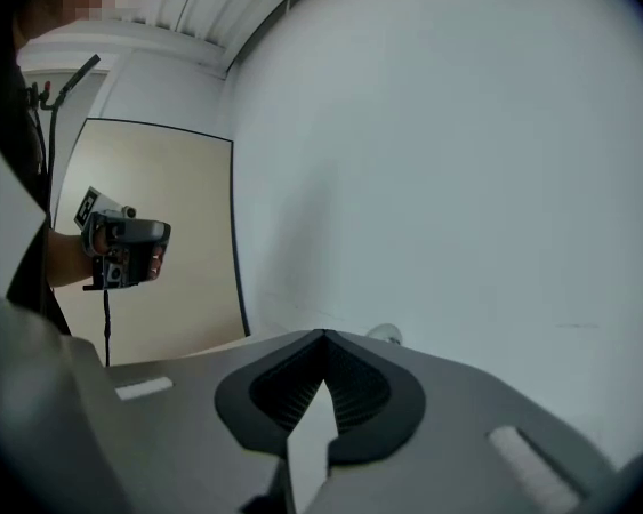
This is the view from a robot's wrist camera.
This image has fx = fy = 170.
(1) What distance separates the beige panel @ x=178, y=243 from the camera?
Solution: 27.4 in.
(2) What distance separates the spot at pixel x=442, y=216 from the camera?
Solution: 10.2 in.
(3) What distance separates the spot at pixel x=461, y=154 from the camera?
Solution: 8.6 in.
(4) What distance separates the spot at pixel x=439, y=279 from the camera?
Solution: 10.8 in.
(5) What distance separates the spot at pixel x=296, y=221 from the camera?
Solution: 21.0 in.
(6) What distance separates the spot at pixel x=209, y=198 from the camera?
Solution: 32.1 in.
